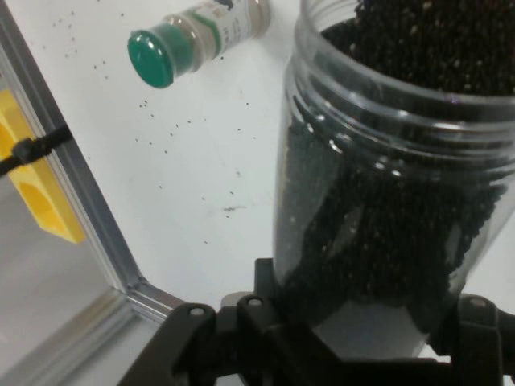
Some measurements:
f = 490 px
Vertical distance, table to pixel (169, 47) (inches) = 4
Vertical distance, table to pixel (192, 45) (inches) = 3
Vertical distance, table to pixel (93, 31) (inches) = 0
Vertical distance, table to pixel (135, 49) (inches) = 4
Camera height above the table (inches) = 11
